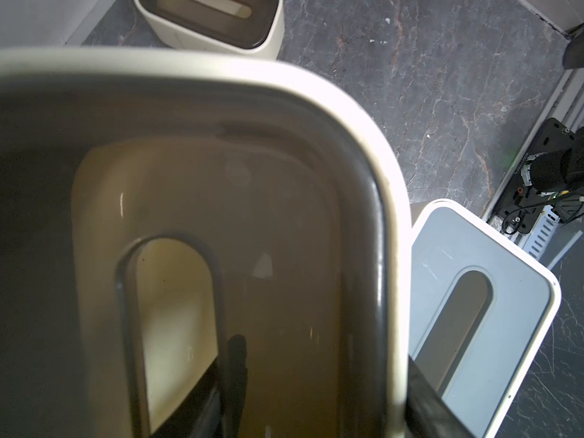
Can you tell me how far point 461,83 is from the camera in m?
0.411

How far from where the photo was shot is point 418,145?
410 millimetres

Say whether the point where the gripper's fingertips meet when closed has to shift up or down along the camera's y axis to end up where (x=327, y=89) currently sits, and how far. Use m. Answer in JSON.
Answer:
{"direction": "up", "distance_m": 0.073}

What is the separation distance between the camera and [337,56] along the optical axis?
1.346ft

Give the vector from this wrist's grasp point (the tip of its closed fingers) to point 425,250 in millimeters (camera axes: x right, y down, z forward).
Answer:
(89, -25, 74)

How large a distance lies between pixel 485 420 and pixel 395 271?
197mm

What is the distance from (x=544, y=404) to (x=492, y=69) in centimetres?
56.8

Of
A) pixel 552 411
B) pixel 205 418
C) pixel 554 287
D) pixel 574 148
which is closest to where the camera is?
pixel 205 418

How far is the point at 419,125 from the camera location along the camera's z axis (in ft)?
1.346

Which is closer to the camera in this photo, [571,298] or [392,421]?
[392,421]

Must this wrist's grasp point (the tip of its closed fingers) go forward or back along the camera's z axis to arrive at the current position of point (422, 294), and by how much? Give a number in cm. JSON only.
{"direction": "forward", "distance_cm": 7.3}

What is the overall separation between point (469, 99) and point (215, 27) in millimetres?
436

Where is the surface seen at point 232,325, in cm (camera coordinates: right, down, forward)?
(-2.5, 4.3, 11.0)

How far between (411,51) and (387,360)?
50.7 centimetres

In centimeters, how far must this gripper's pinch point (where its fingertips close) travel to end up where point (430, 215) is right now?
12.9

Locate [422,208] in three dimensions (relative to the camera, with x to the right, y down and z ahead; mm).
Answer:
(96, -7, 172)

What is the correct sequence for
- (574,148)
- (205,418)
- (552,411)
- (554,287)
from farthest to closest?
(552,411) → (574,148) → (554,287) → (205,418)

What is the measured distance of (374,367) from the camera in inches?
2.47

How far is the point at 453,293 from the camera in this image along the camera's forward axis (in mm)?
170

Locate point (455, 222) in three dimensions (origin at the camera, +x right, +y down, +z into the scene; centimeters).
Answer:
(12.1, 0.2, 17.1)

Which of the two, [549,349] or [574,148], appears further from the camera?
[549,349]

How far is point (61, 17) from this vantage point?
0.404 m

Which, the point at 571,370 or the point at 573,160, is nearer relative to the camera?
the point at 573,160

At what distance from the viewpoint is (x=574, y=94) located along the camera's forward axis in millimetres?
411

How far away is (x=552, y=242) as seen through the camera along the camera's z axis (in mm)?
408

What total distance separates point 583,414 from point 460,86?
59.1 cm
